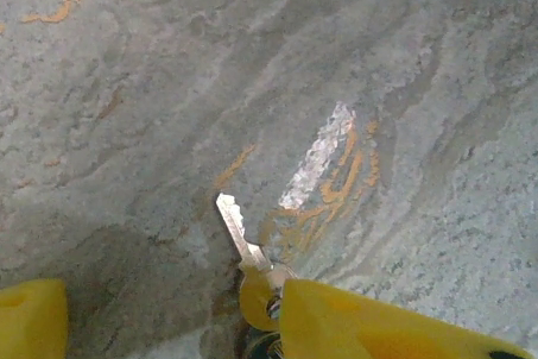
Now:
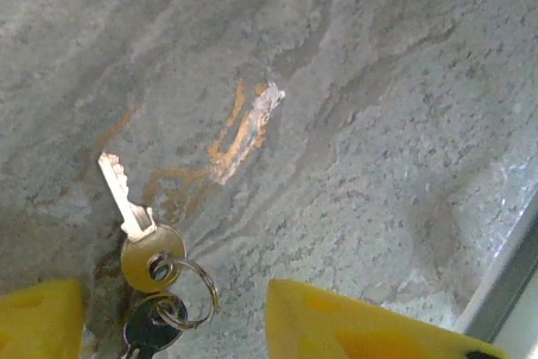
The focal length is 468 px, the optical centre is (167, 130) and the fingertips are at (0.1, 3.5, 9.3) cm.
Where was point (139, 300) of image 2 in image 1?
[257, 338]
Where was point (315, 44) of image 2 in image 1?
[427, 80]
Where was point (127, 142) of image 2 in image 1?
[242, 183]
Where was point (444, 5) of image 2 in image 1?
out of view
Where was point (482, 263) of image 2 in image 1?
out of view
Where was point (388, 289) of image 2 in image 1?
[518, 334]
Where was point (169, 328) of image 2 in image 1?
out of view
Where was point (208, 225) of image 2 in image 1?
[322, 263]
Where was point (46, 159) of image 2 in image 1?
[167, 201]
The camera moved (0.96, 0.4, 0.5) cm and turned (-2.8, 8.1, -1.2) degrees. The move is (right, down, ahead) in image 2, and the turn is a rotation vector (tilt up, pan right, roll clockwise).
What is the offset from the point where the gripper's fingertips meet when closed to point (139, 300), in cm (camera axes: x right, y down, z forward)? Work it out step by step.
Same point in image 1: (257, 338)
Lens distortion: small
Without the rotation = (257, 338) rotated by (2.8, -8.1, 1.2) degrees = (185, 309)
Shift in x = 185 - 139 = 46 px
Pixels from centre = 185 - 167 = 18 px
Depth = (focal length · move right - pixels from centre · move ahead) / shift = (468 · 0.96 - 18 · 0.5) / 46 = (449.28 - 9) / 46 = 440.28 / 46 = 9.6 cm
Right of the camera = (x - centre x) · depth / focal length = (139 - 167) · 9.6 / 468 = -0.6 cm
Down from the camera = (y - centre y) · depth / focal length = (300 - 130) · 9.6 / 468 = 3.5 cm
Offset = (right, down, depth) - fingertips = (-0.6, 3.5, 9.6) - (0.1, 3.5, 9.3) = (-0.7, 0.0, 0.3) cm
Between the fingers? yes
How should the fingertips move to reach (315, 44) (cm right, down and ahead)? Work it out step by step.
Same point in image 1: (427, 80)
Lens distortion: small
Without the rotation = (427, 80) rotated by (2.8, -8.1, 1.2) degrees = (349, 65)
Shift in x = 349 - 315 = 34 px
Pixels from centre = 349 - 167 = 182 px
Depth = (focal length · move right - pixels from centre · move ahead) / shift = (468 · 0.96 - 182 · 0.5) / 34 = (449.28 - 91) / 34 = 358.28 / 34 = 10.5 cm
Right of the camera = (x - centre x) · depth / focal length = (315 - 167) · 10.5 / 468 = 3.3 cm
Down from the camera = (y - centre y) · depth / focal length = (44 - 130) · 10.5 / 468 = -1.9 cm
Offset = (right, down, depth) - fingertips = (3.3, -1.9, 10.5) - (0.1, 3.5, 9.3) = (3.2, -5.4, 1.2) cm
Between the fingers? no
